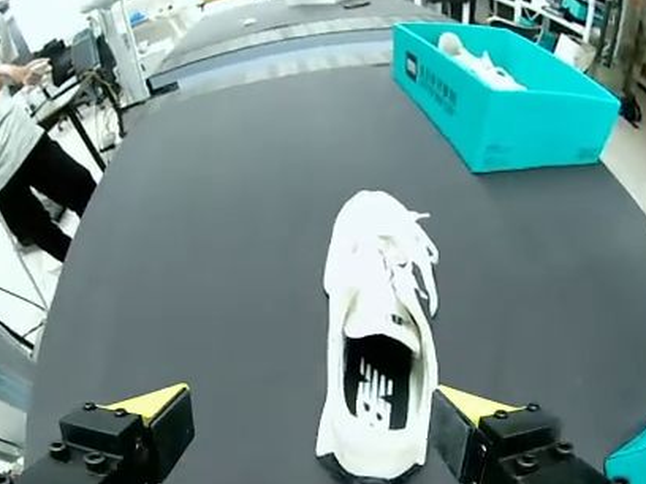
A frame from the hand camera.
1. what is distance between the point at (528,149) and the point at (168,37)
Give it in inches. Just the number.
176.5
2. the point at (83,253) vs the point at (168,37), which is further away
point at (168,37)
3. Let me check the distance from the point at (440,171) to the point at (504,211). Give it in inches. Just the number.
4.3
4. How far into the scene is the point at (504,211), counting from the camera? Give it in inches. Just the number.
15.6
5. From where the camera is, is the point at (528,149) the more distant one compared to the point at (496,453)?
yep
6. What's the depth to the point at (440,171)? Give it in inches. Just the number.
18.0
